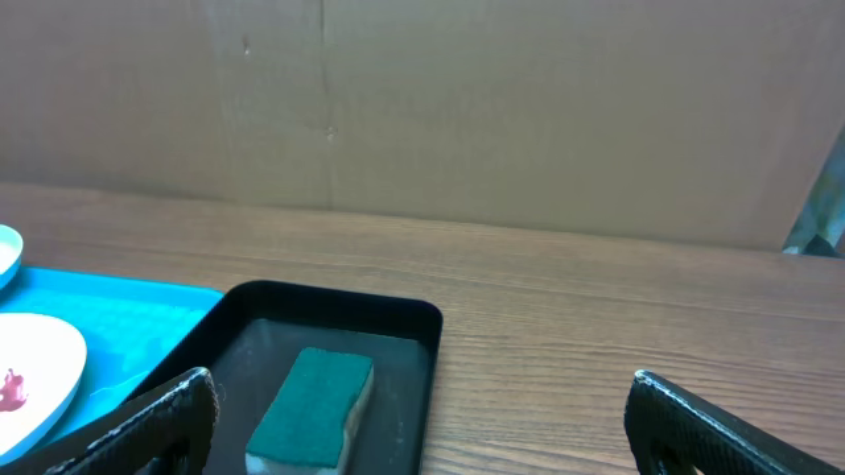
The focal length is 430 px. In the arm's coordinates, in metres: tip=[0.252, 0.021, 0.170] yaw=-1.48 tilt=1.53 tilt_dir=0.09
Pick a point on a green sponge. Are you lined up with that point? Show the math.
Green sponge: pixel (300, 442)
Going straight down, the gripper lands: below the image
Gap right in the image: about -0.062 m
Gap up in the image: about 0.101 m
Image right, in the arm's axes = (cos(yaw), sin(yaw)) = (cos(-1.48), sin(-1.48)) = (0.091, -0.996)
Image up, in the arm's axes = (-sin(yaw), cos(yaw)) = (0.996, 0.091)
Move = gap right * image right + gap up * image up = -0.062 * (0.091, -0.996) + 0.101 * (0.996, 0.091) = (0.095, 0.071) m
Target = tip + move = (0.252, 0.021) + (0.095, 0.071) = (0.347, 0.092) m
Distance to move = sqrt(0.095^2 + 0.071^2) = 0.119 m
Lined up (within 0.02 m)? 0.119 >= 0.02, so no
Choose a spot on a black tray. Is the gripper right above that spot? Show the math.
Black tray: pixel (273, 318)
Going straight down, the gripper lands: below the image
Gap right in the image: about -0.125 m
Gap up in the image: about 0.248 m
Image right, in the arm's axes = (cos(yaw), sin(yaw)) = (cos(-1.48), sin(-1.48)) = (0.091, -0.996)
Image up, in the arm's axes = (-sin(yaw), cos(yaw)) = (0.996, 0.091)
Move = gap right * image right + gap up * image up = -0.125 * (0.091, -0.996) + 0.248 * (0.996, 0.091) = (0.236, 0.147) m
Target = tip + move = (0.252, 0.021) + (0.236, 0.147) = (0.488, 0.168) m
Distance to move = sqrt(0.236^2 + 0.147^2) = 0.278 m
Lined up (within 0.02 m)? 0.278 >= 0.02, so no
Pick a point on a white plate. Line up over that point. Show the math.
White plate: pixel (42, 343)
Going straight down, the gripper lands: below the image
Gap right in the image: about -0.292 m
Gap up in the image: about 0.193 m
Image right, in the arm's axes = (cos(yaw), sin(yaw)) = (cos(-1.48), sin(-1.48)) = (0.091, -0.996)
Image up, in the arm's axes = (-sin(yaw), cos(yaw)) = (0.996, 0.091)
Move = gap right * image right + gap up * image up = -0.292 * (0.091, -0.996) + 0.193 * (0.996, 0.091) = (0.166, 0.308) m
Target = tip + move = (0.252, 0.021) + (0.166, 0.308) = (0.418, 0.329) m
Distance to move = sqrt(0.166^2 + 0.308^2) = 0.350 m
Lined up to begin with (within 0.02 m)? 0.350 >= 0.02, so no
